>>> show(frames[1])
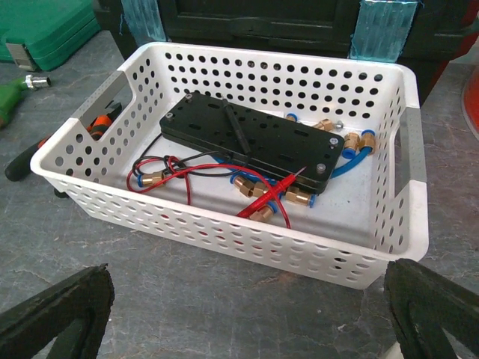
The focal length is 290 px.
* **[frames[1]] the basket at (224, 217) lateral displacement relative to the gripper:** Left: 11mm.
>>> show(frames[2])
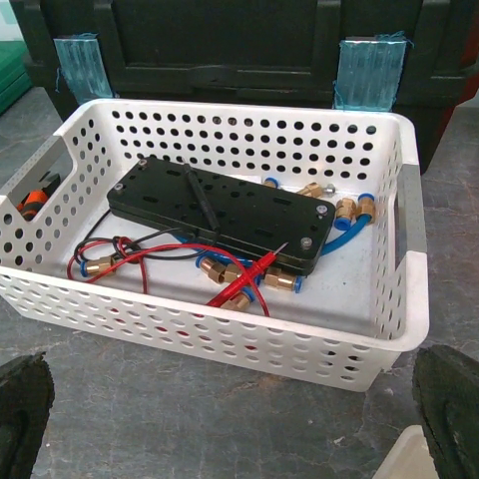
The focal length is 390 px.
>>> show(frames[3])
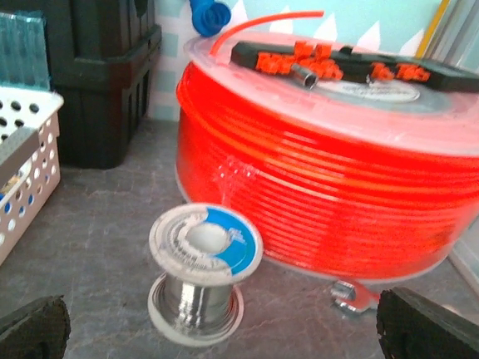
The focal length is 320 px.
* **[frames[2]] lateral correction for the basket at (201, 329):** Left.
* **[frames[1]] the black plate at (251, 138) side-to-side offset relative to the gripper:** Right: 9mm.
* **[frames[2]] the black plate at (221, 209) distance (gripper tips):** 238mm.
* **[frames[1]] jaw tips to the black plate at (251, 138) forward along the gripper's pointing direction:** 219mm.
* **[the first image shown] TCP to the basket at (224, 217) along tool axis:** 89mm.
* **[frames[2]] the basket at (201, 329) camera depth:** 230mm.
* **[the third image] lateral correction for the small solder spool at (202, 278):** Left: 5mm.
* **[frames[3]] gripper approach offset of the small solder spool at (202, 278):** 53mm.
